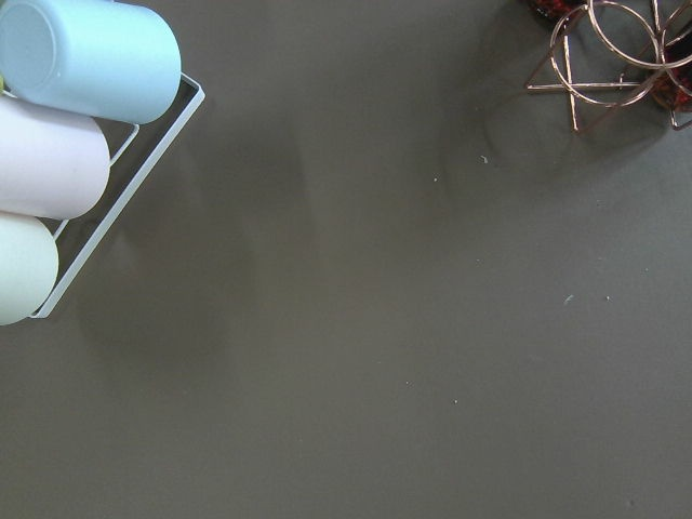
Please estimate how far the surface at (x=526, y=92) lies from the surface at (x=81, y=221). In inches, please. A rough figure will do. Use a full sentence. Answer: Between the surface at (x=526, y=92) and the surface at (x=81, y=221), the distance is 15 in.
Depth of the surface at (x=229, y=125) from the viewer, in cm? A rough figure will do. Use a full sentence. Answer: The surface at (x=229, y=125) sits 43 cm from the camera.
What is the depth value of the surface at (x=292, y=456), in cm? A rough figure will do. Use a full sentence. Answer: The depth of the surface at (x=292, y=456) is 40 cm.
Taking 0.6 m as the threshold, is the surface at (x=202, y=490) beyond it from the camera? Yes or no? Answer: No.
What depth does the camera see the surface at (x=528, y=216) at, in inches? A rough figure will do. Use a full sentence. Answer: The depth of the surface at (x=528, y=216) is 17 in.
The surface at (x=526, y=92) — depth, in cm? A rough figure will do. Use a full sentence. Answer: From where the picture was taken, the surface at (x=526, y=92) is about 44 cm away.
